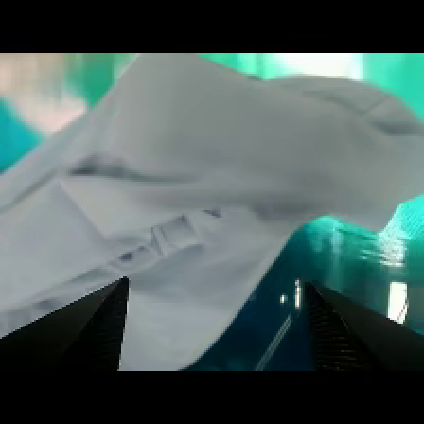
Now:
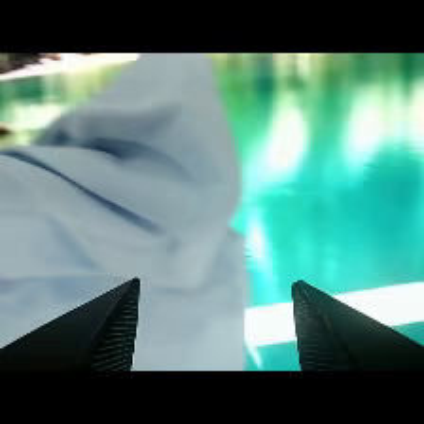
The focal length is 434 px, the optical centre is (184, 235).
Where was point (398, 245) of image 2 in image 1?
out of view
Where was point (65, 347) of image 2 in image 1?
on the gripper
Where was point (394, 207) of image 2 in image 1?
out of view
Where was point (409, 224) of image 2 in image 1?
out of view
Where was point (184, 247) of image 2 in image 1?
out of view
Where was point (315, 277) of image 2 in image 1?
out of view
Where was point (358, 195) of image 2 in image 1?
out of view
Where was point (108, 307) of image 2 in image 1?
on the gripper
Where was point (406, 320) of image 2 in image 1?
out of view
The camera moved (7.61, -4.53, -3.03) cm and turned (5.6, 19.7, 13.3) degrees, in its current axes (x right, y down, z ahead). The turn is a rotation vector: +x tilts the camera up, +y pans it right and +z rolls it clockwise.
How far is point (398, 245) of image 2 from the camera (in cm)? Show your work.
In image 1: out of view, so can't triangulate
Depth by eye ≈ 29.6 cm
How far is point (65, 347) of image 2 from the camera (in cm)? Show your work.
In image 1: it moves with the camera, so can't triangulate
Depth by eye ≈ 11.6 cm
